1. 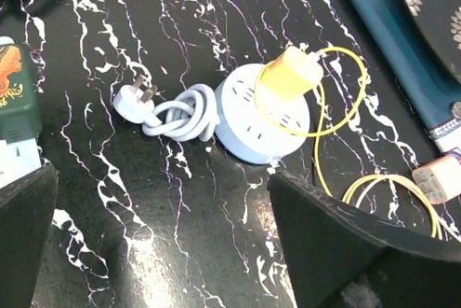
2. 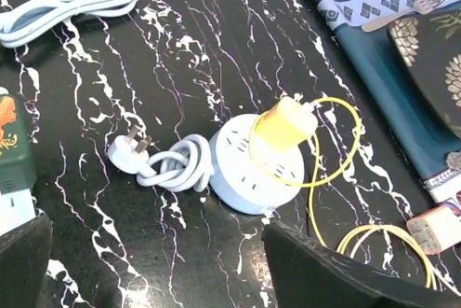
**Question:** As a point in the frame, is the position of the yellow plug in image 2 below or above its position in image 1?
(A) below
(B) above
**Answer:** A

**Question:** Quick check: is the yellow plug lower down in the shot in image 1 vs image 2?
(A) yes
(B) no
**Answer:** B

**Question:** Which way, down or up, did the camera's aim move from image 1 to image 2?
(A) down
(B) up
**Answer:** B

